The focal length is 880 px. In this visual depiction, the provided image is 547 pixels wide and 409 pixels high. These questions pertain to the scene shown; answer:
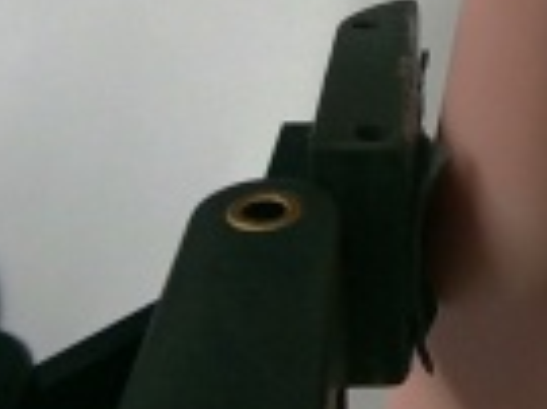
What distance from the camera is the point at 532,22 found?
0.244 ft

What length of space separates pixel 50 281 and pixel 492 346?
14.5cm

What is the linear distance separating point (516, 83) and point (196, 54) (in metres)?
0.170

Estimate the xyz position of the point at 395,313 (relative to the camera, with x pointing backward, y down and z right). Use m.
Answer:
(-0.084, 0.010, 0.012)

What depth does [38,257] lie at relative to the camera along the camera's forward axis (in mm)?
224

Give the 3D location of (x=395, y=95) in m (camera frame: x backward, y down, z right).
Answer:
(-0.087, -0.011, 0.012)

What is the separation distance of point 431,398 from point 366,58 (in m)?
0.038

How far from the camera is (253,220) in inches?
3.07

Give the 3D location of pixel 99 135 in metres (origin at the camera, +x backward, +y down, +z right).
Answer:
(-0.238, -0.018, -0.043)

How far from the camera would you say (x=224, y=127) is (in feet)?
0.725

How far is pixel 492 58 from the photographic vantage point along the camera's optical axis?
7.8 cm

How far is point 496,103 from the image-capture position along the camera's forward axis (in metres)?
0.080

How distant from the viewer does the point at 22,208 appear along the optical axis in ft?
0.772

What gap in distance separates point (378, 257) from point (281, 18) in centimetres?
16.1

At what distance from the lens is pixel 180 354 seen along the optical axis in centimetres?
6.2

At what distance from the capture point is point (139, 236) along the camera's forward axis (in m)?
0.214

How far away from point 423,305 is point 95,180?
15.4 cm
